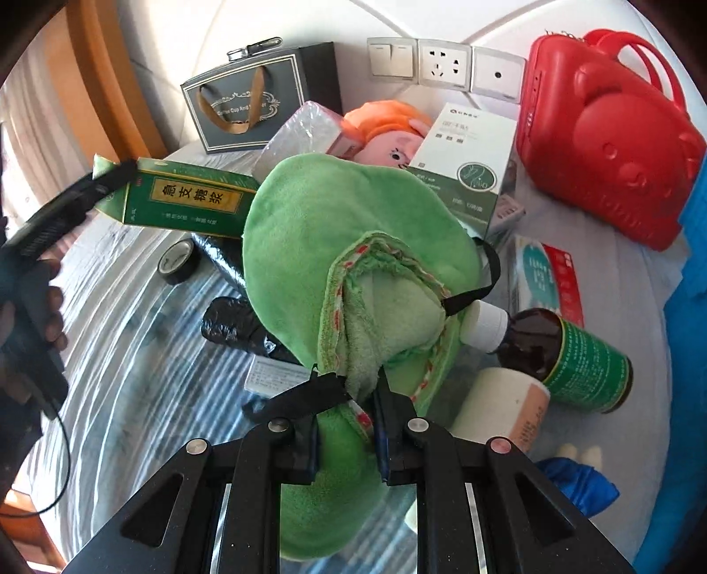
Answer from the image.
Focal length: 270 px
Prompt: Find the distance between the surface at x=525, y=389 and the surface at x=185, y=96. (in cm) Tell me briefly.
Response: My estimate is 64.1 cm.

Prompt: How much distance separates the camera from the surface at x=185, y=96 in cm? Tell me briefly.
Response: Roughly 34.3 cm.

Prompt: Tell me the distance from the viewpoint to the surface at x=183, y=198. (in cm) Tell me briefly.
Response: Estimated at 19.6 cm.

Prompt: From the camera's point of view, which is nearer: the surface at x=403, y=442 or the surface at x=351, y=263? Tell me briefly.
Response: It's the surface at x=403, y=442.

Prompt: How far is the surface at x=525, y=389 from where the picture was taken in cm? Tell me briefly.
Response: I'd say 10.5 cm.

